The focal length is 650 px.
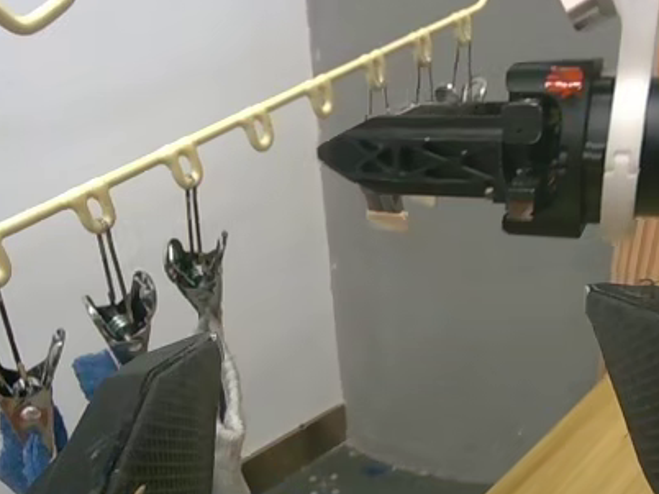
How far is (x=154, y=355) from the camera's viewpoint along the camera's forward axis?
0.094 m

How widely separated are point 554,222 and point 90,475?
0.187 meters

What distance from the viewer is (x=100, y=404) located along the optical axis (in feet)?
0.254

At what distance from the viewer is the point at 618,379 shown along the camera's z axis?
0.096m

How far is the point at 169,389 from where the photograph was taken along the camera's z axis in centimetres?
8.3

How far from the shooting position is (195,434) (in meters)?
0.090

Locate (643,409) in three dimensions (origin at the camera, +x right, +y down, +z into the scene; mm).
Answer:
(43, 22, 85)

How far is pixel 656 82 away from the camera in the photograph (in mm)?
206

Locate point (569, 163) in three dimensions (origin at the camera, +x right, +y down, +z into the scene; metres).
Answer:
(0.078, -0.027, 0.210)

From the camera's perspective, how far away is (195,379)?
9.4 cm

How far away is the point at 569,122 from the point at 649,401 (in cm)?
14.4

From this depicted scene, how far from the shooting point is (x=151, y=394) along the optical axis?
0.078 m

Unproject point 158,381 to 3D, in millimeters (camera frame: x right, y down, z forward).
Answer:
(-21, 17, 81)

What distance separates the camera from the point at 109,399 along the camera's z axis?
0.078 m

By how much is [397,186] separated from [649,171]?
0.084 metres

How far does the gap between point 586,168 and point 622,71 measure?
0.103ft
